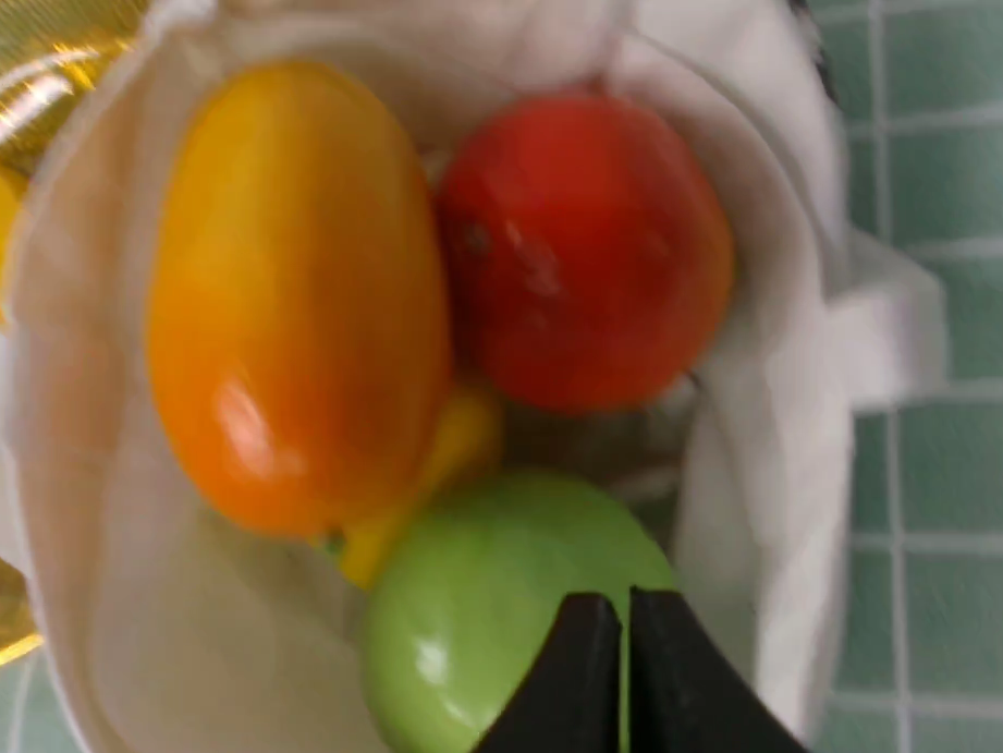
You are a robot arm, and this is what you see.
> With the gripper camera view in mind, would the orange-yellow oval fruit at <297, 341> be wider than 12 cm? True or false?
false
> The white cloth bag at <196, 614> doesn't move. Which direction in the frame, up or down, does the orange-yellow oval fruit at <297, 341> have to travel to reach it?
down
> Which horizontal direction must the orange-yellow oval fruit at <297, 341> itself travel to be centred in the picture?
right
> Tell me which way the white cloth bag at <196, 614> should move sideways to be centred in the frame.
right
